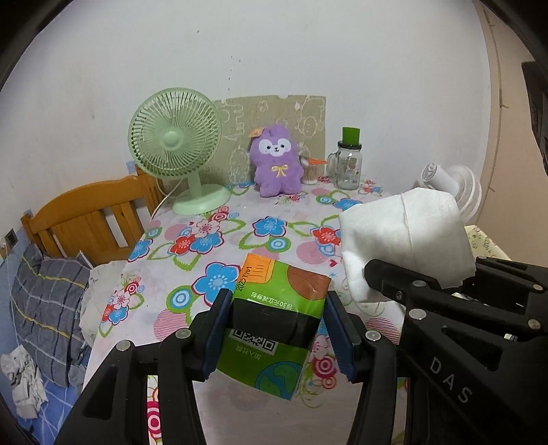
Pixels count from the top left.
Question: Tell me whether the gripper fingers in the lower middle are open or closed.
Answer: Open, with a package between them

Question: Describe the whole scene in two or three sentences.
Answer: A table with a colourful flower pattern stands against a pale wall, with a green fan, a purple plush toy and a clear jar with a green lid toward the back. A wooden chair or bench with a dark patterned cushion is on the left. In the foreground are black gripper parts, a green and orange package and a crumpled white item.

Question: how far away is the spot at pixel column 119, row 198 from the camera in this shot
[inches] No need to be exact.
Answer: 23 inches

Question: which one is more distant the spot at pixel column 288, row 367 or the spot at pixel column 318, row 73
Answer: the spot at pixel column 318, row 73

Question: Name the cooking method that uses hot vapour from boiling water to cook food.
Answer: Steaming

Question: distance from camera to the floral table @ column 240, row 232 (inches)? No need to be exact.
Answer: 17 inches

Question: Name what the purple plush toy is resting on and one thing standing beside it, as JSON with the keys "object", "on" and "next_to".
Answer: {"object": "purple plush toy", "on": "table with a flower pattern", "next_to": "green fan"}

Question: So is the spot at pixel column 430, row 245 further from the camera than 7 inches, would you say?
Answer: no

